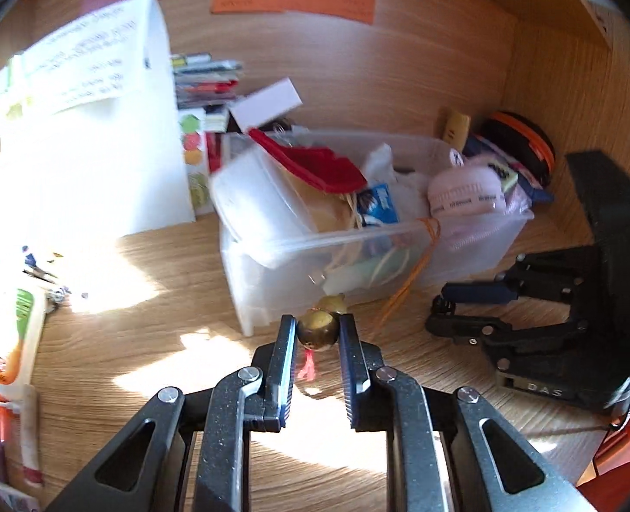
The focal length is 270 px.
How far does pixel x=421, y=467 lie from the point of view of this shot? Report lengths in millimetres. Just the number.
41

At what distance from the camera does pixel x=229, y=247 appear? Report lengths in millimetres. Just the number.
117

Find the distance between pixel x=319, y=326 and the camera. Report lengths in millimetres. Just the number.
109

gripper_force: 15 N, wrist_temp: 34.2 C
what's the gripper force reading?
15 N

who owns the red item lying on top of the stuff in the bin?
can't tell from a photo

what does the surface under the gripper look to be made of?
wood, or a wood-look laminate

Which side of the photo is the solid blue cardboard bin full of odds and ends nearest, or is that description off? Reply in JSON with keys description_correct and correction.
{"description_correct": false, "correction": "the bin of odds and ends is clear plastic, not solid blue cardboard, and it's near the middle"}

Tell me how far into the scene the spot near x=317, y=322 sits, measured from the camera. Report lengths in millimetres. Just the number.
110

